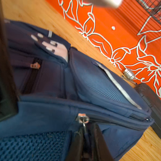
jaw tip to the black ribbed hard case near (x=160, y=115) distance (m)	0.437
